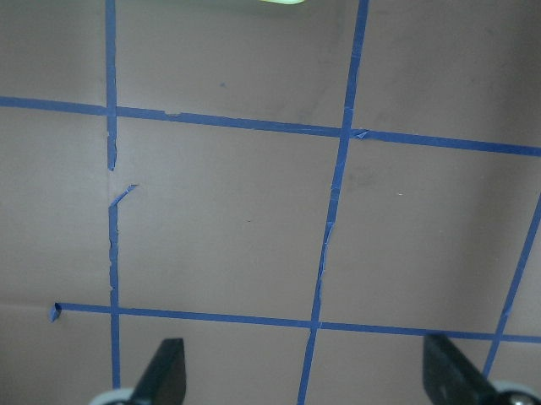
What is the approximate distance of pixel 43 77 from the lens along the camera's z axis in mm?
388

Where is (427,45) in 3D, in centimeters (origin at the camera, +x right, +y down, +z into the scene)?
(15.4, -15.7, 38.7)

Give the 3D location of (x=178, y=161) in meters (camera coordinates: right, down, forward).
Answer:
(-0.099, -0.045, 0.418)

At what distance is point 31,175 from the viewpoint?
1.374 feet

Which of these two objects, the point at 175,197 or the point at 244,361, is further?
the point at 244,361

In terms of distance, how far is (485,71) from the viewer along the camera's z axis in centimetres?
39.6

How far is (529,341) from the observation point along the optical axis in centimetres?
50.4

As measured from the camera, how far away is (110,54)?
15.05 inches

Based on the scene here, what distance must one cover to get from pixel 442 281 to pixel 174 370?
418mm

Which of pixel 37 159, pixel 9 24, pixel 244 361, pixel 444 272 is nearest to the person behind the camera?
pixel 9 24

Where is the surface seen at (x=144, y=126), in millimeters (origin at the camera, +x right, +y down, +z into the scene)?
(-132, -80, 405)

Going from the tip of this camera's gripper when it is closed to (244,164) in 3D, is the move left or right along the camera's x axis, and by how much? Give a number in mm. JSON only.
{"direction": "left", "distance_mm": 41}

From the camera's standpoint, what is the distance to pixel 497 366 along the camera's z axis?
1.690ft

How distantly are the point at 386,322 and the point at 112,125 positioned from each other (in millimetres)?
393

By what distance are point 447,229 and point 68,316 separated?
1.515 feet

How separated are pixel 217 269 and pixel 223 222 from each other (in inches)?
2.36

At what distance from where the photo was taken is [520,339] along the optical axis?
503 millimetres

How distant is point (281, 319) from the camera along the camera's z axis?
1.587 ft

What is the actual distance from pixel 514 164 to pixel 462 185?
0.192 feet

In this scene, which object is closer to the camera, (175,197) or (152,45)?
(152,45)

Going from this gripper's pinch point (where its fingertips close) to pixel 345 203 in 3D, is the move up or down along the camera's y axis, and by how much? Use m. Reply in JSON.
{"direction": "up", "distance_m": 0.058}

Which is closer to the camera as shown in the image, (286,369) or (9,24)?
(9,24)

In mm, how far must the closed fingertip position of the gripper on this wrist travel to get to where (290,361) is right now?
374

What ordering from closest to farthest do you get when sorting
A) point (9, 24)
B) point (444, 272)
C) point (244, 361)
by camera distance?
point (9, 24) → point (444, 272) → point (244, 361)

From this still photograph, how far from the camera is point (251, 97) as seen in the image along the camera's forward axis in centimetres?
39.9

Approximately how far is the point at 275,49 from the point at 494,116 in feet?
0.78

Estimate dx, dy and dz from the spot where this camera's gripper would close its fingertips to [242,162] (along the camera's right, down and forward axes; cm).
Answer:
(-4.4, -10.2, 26.0)
